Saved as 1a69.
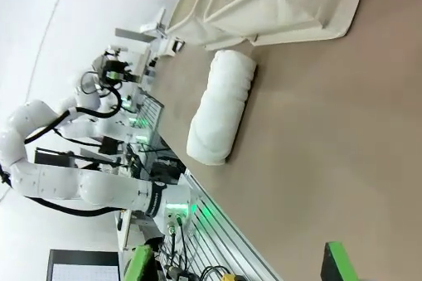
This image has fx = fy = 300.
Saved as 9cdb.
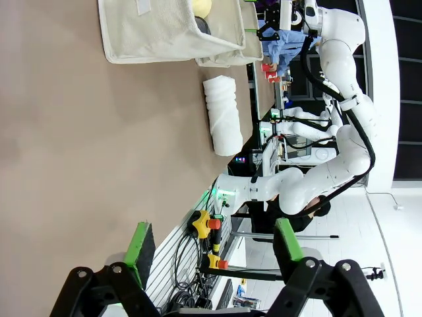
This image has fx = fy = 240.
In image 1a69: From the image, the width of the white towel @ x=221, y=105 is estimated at 8.0 cm.
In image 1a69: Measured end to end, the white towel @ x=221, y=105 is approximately 21.0 cm.
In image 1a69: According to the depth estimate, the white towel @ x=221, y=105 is 51.3 cm from the camera.
